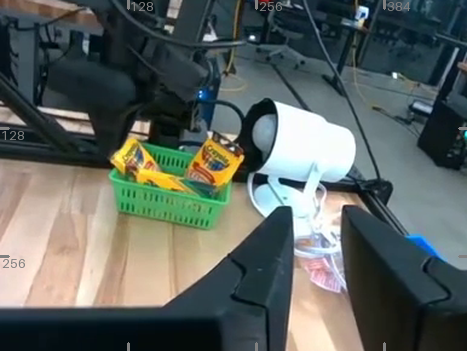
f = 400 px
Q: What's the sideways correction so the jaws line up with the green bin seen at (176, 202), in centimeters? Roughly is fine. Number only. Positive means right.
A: -16
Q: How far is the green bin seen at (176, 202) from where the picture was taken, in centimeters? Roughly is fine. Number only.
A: 51
